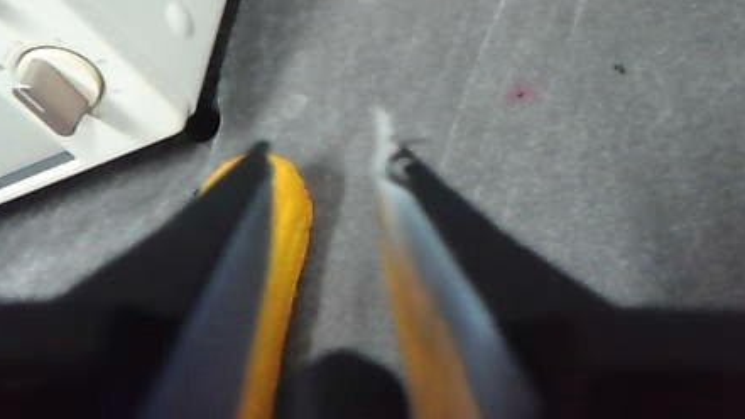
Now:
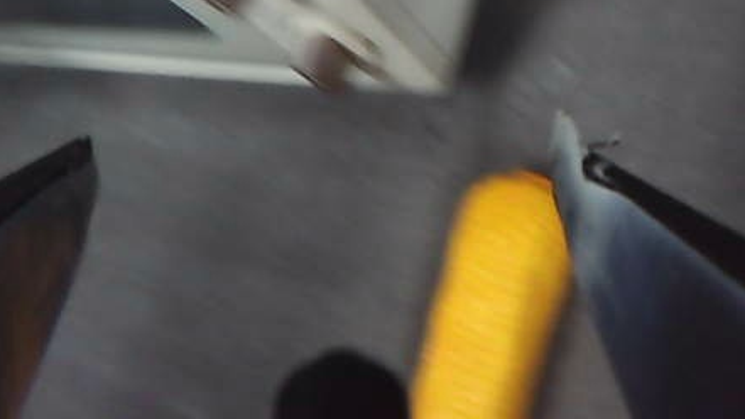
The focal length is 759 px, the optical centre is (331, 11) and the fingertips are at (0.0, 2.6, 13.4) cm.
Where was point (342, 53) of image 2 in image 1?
[72, 92]
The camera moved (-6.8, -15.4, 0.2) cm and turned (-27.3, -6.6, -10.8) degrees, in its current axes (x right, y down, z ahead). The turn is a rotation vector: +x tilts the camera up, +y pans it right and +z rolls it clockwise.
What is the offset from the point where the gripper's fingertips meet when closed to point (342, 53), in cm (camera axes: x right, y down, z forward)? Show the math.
Same point in image 1: (72, 92)
Lens distortion: small
Corrected for the turn = (72, 92) rotated by (27.3, 6.6, 10.8) degrees = (176, -324)
Parallax in y = -324 − 53 = -377 px
Pixels from centre = -324 − 11 = -335 px
Depth = (focal length × move down − pixels from centre × move ahead) / parallax = (759 × (-15.4) − (-335) × 0.2) / (-377) = (-11688.6 − (-67)) / (-377) = -11621.6 / (-377) = 30.8 cm
Right of the camera = (x − centre x) × depth / focal length = (342 − 331) × 30.8 / 759 = 0.4 cm
Down from the camera = (y − centre y) × depth / focal length = (53 − 11) × 30.8 / 759 = 1.7 cm
Offset = (right, down, depth) − fingertips = (0.4, 1.7, 30.8) − (0.0, 2.6, 13.4) = (0.4, -0.9, 17.4) cm
Between the fingers? no
